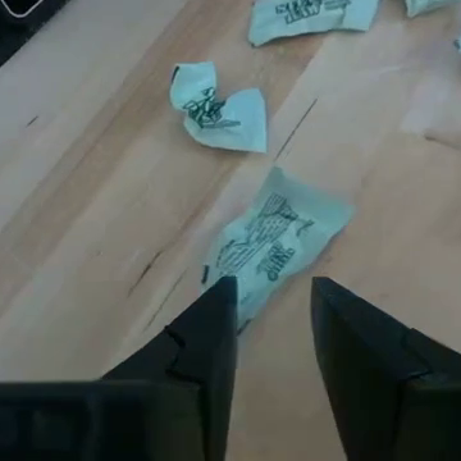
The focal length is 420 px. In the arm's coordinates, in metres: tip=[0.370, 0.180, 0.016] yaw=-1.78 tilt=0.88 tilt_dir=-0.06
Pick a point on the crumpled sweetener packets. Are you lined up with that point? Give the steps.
Crumpled sweetener packets: at (269, 243)
Where the gripper would land if lowered vertically: (290, 324)
Gap right in the picture ≈ -0.004 m
Gap up in the picture ≈ 0.026 m
Picture right, in the arm's axes = (cos(yaw), sin(yaw)) = (cos(-1.78), sin(-1.78)) = (-0.208, -0.978)
Picture up, in the arm's axes = (-sin(yaw), cos(yaw)) = (0.978, -0.208)
Move = gap right · picture right + gap up · picture up = -0.004 · (-0.208, -0.978) + 0.026 · (0.978, -0.208) = (0.026, -0.001) m
Target = tip + move = (0.370, 0.180) + (0.026, -0.001) = (0.396, 0.179) m
Length of the move = √(0.026² + (-0.001)²) = 0.026 m
Lined up (within 0.02 m)? 0.026 ≥ 0.02, so no
